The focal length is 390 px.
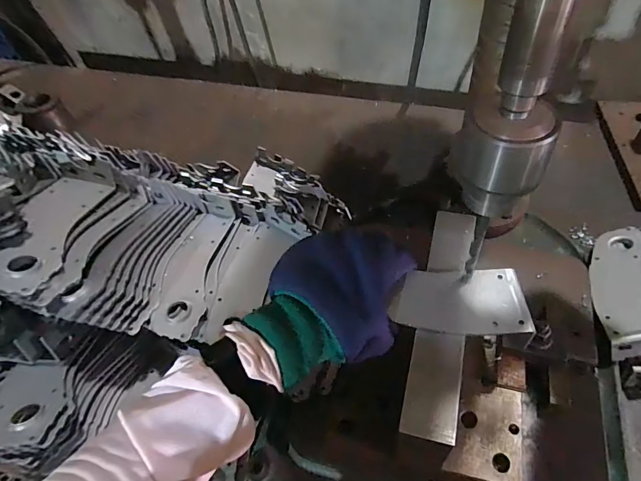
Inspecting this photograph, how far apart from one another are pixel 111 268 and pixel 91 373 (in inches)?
4.97

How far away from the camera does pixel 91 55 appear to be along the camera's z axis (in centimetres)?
163.3

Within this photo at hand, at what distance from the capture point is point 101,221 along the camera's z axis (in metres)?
0.464

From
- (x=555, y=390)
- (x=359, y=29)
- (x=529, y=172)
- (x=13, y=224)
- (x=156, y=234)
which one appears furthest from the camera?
(x=359, y=29)

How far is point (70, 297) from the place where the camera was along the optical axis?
0.402 m

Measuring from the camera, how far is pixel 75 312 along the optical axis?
0.392m

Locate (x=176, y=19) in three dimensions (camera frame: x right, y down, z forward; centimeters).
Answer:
(-45.4, -71.9, 135.9)

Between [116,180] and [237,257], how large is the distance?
0.162m

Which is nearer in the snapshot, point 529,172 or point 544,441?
point 529,172

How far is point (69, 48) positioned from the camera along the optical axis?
159.7cm

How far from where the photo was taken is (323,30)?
1.206 m

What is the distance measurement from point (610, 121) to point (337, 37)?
0.817 metres

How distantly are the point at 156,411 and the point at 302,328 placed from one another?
104 mm

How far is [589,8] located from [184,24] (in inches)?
46.97

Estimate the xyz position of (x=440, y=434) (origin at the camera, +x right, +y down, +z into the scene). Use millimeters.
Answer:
(85, 135, 264)

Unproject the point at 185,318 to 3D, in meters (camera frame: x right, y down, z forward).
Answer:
(-0.137, 0.082, 0.432)

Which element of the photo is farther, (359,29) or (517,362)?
(359,29)

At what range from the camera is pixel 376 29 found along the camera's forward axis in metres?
1.177

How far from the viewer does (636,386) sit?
0.406 metres

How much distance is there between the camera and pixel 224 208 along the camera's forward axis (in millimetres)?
524

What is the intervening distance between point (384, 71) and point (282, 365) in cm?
119.0

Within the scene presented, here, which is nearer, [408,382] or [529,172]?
[529,172]

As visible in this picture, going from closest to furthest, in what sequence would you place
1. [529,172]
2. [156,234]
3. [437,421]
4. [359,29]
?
[529,172] < [437,421] < [156,234] < [359,29]
